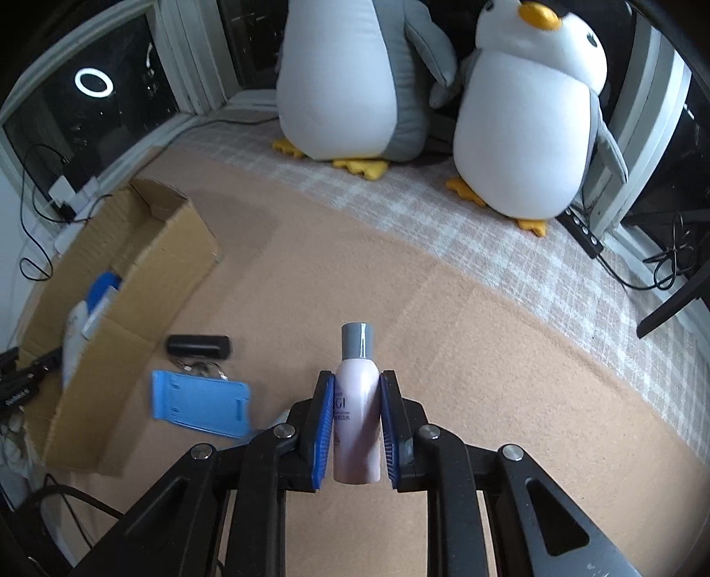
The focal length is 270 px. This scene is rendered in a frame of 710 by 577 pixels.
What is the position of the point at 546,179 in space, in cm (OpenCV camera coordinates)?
(14.6, -9.9, 15.5)

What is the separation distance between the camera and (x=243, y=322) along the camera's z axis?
0.184 metres

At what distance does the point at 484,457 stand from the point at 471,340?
0.108m

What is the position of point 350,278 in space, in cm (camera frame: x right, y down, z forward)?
(-0.4, -2.1, 19.5)

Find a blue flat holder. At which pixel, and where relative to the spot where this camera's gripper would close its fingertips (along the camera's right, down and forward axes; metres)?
(200,404), offset (-0.102, 0.025, 0.021)

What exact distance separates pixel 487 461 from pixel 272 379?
134mm

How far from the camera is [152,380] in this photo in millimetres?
166

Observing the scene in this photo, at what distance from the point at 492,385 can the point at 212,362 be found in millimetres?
186

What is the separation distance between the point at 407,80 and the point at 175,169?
34.7 centimetres

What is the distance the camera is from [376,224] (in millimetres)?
220

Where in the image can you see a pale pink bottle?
(357, 426)

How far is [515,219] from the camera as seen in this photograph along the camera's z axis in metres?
0.217

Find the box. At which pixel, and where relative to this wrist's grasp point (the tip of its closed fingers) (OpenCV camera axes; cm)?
(147, 284), offset (-14.4, -5.3, 1.8)

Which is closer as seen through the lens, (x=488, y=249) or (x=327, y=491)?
(x=327, y=491)

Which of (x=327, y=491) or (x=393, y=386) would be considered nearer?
(x=393, y=386)

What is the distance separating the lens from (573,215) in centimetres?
20.7

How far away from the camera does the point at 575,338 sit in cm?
16.2

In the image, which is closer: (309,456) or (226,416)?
(309,456)

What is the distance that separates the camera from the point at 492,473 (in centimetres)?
6.3

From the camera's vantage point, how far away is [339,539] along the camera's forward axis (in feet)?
0.383
